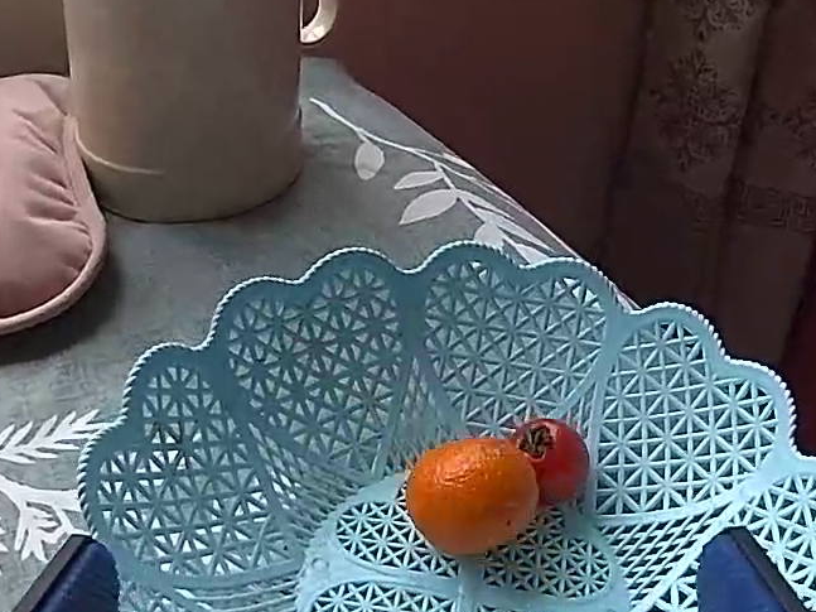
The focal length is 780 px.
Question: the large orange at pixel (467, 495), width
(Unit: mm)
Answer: Approximately 39 mm.

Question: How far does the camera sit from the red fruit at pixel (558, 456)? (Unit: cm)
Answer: That's 24.6 cm.

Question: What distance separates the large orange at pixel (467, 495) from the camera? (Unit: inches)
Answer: That's 8.7 in.

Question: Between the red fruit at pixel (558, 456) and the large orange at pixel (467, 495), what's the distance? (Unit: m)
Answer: Around 0.041 m.

